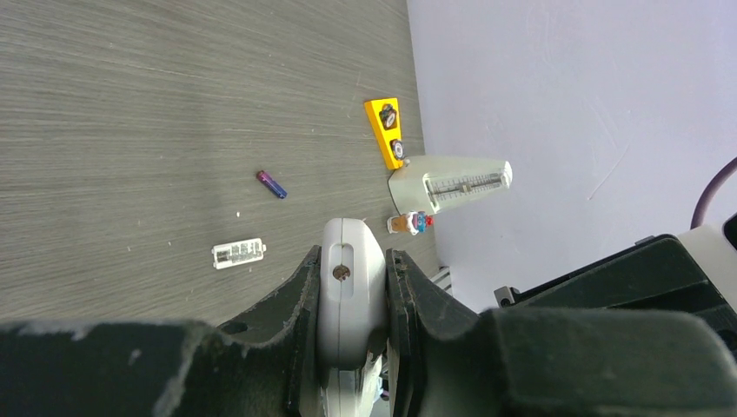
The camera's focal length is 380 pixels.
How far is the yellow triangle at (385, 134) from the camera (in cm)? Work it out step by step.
True size ≈ 12.3 cm
Endpoints: (380, 99), (390, 168)
Apparent size = √((390 - 380)² + (168 - 99)²) = 70 px
Depth = focal length × true size / apparent size = 380 × 12.3 / 70 = 66.8 cm
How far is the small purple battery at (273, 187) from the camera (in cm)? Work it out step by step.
True size ≈ 4.4 cm
Endpoints: (258, 172), (284, 198)
Apparent size = √((284 - 258)² + (198 - 172)²) = 37 px
Depth = focal length × true size / apparent size = 380 × 4.4 / 37 = 45.2 cm
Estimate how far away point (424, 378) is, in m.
0.062
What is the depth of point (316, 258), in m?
0.129
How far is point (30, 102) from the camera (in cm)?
26.3
